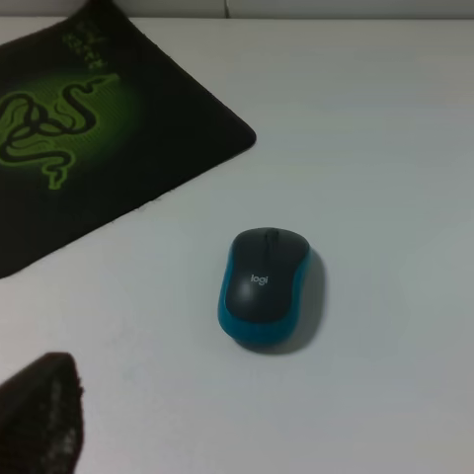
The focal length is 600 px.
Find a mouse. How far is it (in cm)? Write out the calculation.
Location: (263, 288)
Edge pixels: (223, 281), (301, 295)
Size in pixels = sqrt((301 - 223)^2 + (295 - 281)^2) = 79 px
True size ≈ 5.2 cm
Distance from the camera = focal length * true size / size in pixels = 600 * 5.2 / 79 = 39.5 cm
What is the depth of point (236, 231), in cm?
46.8
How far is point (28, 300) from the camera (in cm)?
42.9
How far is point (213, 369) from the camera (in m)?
0.394
